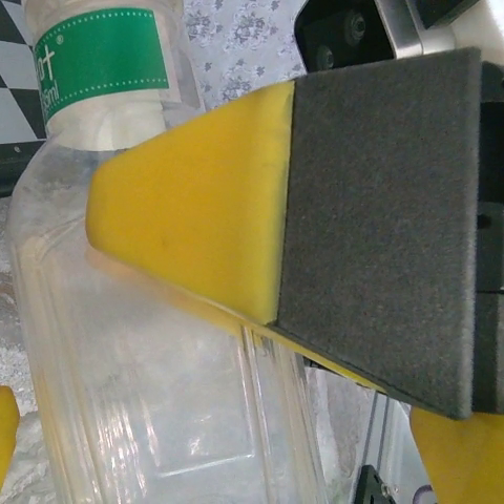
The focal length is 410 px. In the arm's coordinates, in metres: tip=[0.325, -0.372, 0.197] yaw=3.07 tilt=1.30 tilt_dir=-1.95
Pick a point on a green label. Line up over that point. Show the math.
Green label: pixel (100, 53)
Going straight down, the gripper lands at: (212, 407)
Offset right in the picture ~ -0.056 m
Offset up in the picture ~ 0.061 m
Picture right, in the arm's axes = (cos(yaw), sin(yaw)) = (cos(3.07), sin(3.07)) = (-0.997, 0.072)
Picture up, in the arm's axes = (-sin(yaw), cos(yaw)) = (-0.072, -0.997)
Move = offset right * picture right + offset up * picture up = -0.056 * (-0.997, 0.072) + 0.061 * (-0.072, -0.997) = (0.051, -0.065) m
New position = tip + move = (0.325, -0.372) + (0.051, -0.065) = (0.376, -0.437) m
Length of the move = sqrt(0.051**2 + (-0.065)**2) = 0.083 m
Already lined up (within 0.02 m)? 0.083 >= 0.02, so no
